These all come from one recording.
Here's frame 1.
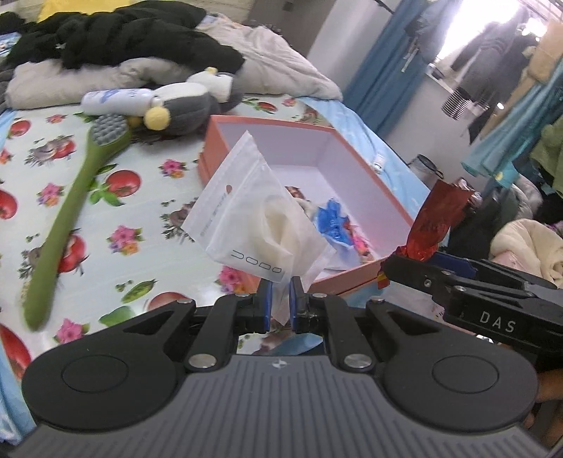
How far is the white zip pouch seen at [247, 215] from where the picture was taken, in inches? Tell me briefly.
Looks like 5.5 inches.
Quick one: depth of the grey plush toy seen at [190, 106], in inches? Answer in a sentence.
The grey plush toy seen at [190, 106] sits about 18.8 inches away.
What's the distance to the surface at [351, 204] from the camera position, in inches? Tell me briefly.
That's 23.2 inches.
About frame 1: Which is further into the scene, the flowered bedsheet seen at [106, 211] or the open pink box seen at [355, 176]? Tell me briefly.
The open pink box, it's more distant.
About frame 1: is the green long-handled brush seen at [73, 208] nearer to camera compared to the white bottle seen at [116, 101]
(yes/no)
yes
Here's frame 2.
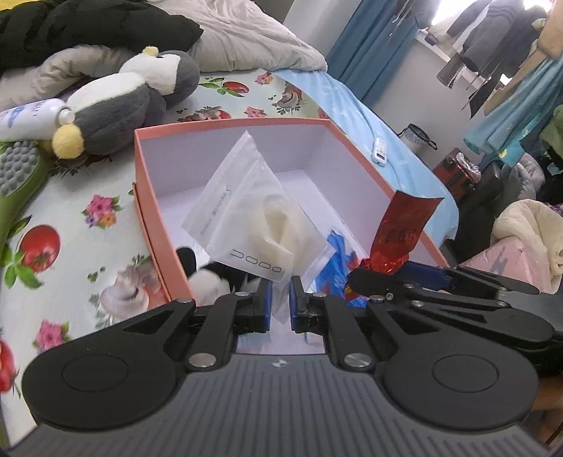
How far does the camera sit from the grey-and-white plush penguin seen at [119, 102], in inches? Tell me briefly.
Depth: 11.3 inches.
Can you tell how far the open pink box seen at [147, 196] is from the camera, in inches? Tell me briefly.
I'd say 8.9 inches.
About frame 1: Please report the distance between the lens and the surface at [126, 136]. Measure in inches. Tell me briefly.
Looks like 17.6 inches.
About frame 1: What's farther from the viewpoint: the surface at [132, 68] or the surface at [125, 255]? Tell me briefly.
The more distant is the surface at [132, 68].
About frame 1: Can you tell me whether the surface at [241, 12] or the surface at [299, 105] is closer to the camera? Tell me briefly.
the surface at [299, 105]
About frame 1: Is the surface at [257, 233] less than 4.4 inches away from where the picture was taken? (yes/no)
no
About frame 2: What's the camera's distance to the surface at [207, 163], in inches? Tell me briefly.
The surface at [207, 163] sits about 13.7 inches away.
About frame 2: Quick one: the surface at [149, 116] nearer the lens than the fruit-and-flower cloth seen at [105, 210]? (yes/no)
no
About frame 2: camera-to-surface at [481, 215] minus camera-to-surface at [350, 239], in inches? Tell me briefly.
34.1 inches, approximately.
